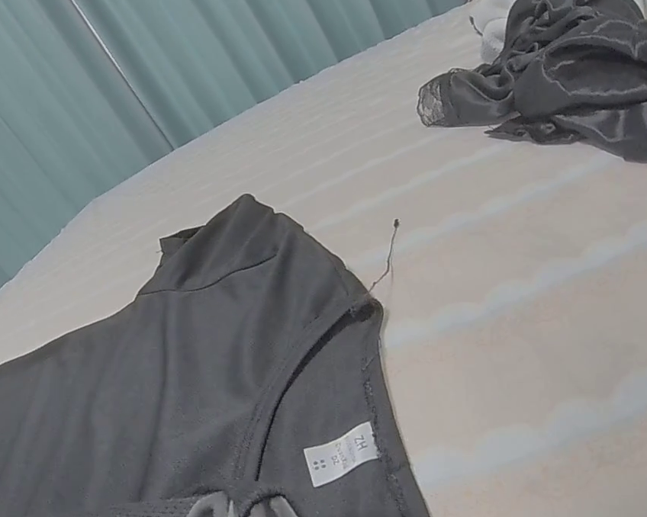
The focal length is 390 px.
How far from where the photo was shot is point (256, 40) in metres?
1.444

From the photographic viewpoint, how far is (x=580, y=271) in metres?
0.186

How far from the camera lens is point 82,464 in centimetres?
18.8

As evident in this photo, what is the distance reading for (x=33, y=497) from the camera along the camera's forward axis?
6.98 inches

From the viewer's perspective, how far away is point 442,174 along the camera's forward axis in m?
0.321

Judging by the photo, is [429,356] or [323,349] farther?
[323,349]

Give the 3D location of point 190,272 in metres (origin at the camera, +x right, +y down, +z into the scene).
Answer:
(-0.121, 0.012, 0.346)

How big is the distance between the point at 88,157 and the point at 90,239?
1.155m

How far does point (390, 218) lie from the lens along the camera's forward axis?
0.300 meters

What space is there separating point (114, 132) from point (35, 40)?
569 mm

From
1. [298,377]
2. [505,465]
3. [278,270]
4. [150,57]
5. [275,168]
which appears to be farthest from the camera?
[150,57]

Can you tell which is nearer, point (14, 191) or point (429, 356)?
point (429, 356)

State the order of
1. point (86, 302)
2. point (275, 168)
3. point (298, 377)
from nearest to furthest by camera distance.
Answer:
point (298, 377)
point (86, 302)
point (275, 168)

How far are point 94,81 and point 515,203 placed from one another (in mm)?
1795

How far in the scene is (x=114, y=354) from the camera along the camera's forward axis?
0.280m

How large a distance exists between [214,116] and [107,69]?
0.514 m

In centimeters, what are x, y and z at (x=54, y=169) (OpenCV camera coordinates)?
(-132.4, -48.0, 166.7)

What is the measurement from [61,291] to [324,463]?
0.581m

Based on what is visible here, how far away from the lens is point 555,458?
12.4 centimetres

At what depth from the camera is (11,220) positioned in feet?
5.916

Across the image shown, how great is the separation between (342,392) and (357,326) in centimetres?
4.3

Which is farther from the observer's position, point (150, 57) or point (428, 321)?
point (150, 57)

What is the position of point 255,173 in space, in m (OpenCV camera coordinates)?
(-0.094, -0.123, 0.559)
